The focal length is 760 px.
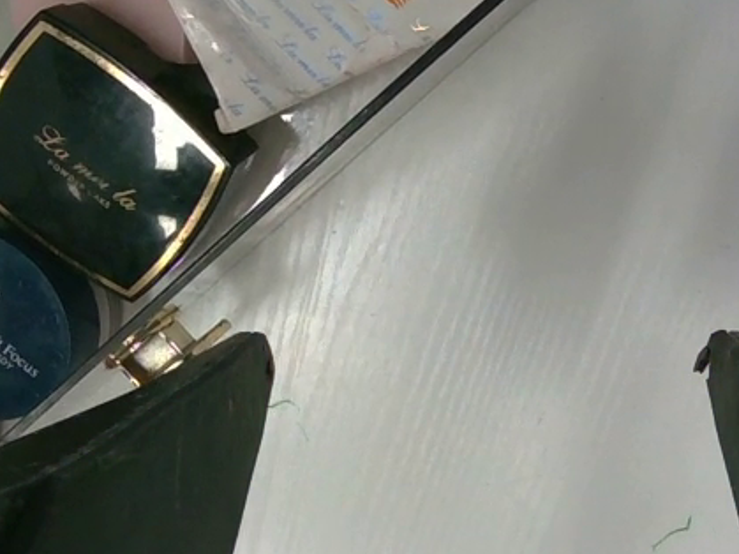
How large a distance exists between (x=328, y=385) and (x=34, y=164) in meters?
0.11

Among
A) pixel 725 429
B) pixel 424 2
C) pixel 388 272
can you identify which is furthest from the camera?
pixel 388 272

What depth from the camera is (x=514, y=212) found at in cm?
22.3

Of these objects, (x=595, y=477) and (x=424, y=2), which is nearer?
(x=424, y=2)

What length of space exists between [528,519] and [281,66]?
0.16m

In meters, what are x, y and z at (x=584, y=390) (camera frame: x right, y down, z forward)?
(0.068, 0.036, 0.232)

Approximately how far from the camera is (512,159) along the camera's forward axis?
0.717 ft

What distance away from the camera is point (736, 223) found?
205 mm

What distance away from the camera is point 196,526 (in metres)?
0.12

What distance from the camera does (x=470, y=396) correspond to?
9.56 inches

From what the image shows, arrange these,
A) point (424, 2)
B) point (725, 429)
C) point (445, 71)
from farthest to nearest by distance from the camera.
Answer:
1. point (445, 71)
2. point (424, 2)
3. point (725, 429)

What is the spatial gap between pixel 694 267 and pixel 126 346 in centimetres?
16.0

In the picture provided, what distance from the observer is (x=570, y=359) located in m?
0.23

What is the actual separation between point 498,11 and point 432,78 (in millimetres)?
26

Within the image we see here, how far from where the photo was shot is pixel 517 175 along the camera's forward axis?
219mm

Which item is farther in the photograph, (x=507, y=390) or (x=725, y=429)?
(x=507, y=390)

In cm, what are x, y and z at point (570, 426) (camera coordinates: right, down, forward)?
(6.4, 4.7, 23.6)

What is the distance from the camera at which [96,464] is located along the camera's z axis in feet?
0.30

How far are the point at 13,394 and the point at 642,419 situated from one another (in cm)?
19.3

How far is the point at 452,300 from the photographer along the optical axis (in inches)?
9.27

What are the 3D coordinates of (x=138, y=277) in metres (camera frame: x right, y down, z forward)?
(-0.066, 0.000, 0.236)

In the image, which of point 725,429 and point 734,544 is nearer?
point 725,429
